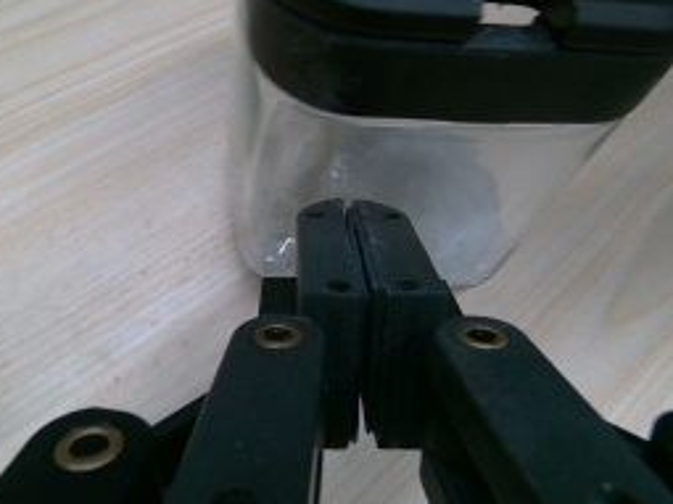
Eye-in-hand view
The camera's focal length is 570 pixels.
how far away is the spot at pixel (468, 465) from the camera in this shot
(1) 0.071 m
(2) 0.132 m
(1)

does the spot at pixel (603, 317) sit further than 0.2 m away from the lens
(1) No
(2) Yes
(1)

Tell me the distance between the camera and the spot at pixel (526, 288).
(1) 0.163 m
(2) 0.463 m
(3) 0.274 m
(1)

Give me the depth of the spot at pixel (405, 302).
(1) 0.079 m
(2) 0.050 m
(3) 0.124 m
(4) 0.032 m
(1)

Is the spot at pixel (640, 346) less than 0.08 m out from the lens?
(1) No
(2) Yes
(1)

Say the depth of the spot at pixel (669, 120).
(1) 0.100 m
(2) 0.022 m
(3) 0.047 m
(4) 0.214 m
(4)

What is the distance between the camera and the spot at pixel (215, 127)?
(1) 0.383 m
(2) 0.080 m
(3) 0.175 m
(3)

